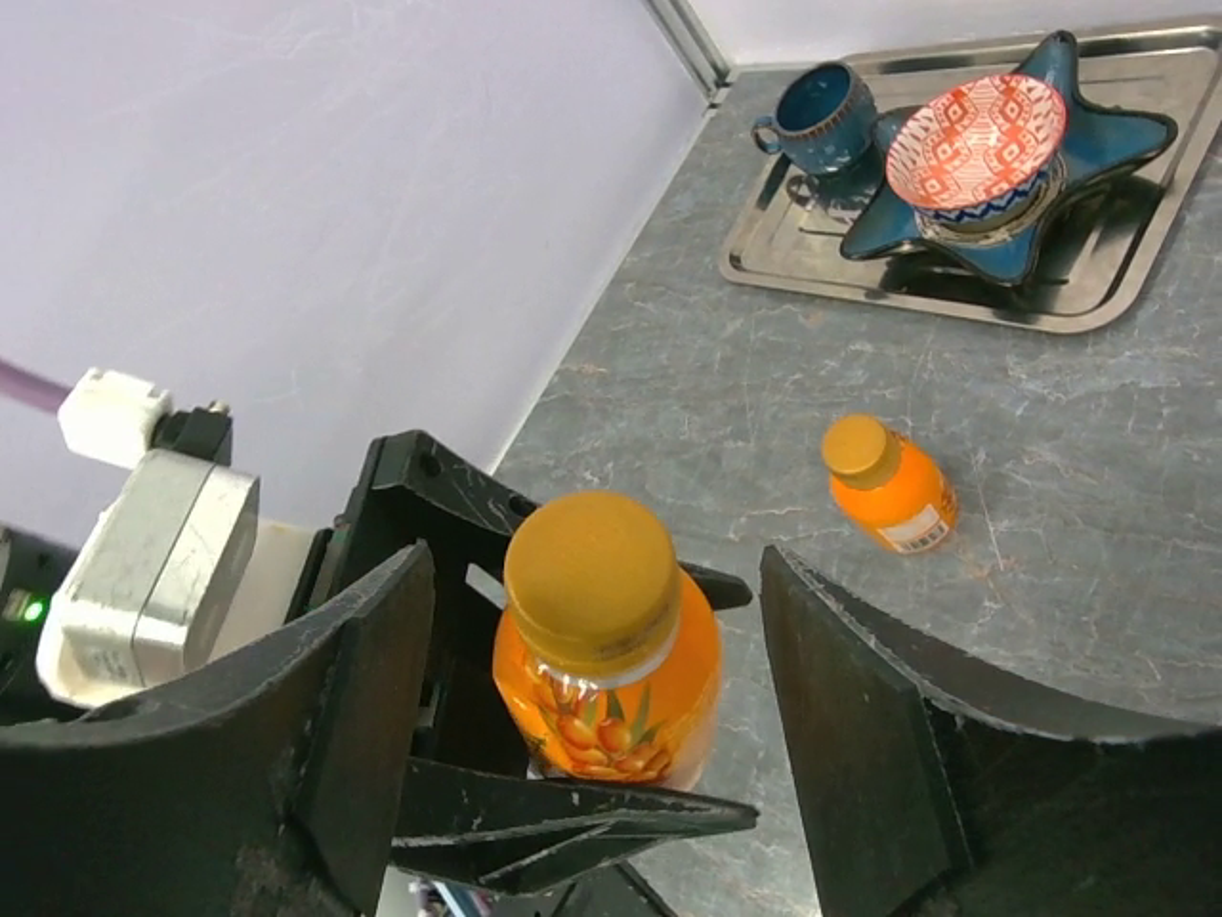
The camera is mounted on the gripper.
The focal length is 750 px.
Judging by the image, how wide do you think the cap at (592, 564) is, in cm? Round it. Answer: About 4 cm, judging by the image.
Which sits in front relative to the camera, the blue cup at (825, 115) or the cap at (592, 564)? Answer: The cap, by the look of it.
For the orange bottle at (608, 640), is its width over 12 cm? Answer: no
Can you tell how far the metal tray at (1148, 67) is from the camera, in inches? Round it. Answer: About 21 in from the camera.
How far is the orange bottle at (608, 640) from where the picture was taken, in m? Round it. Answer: Maybe 0.16 m.
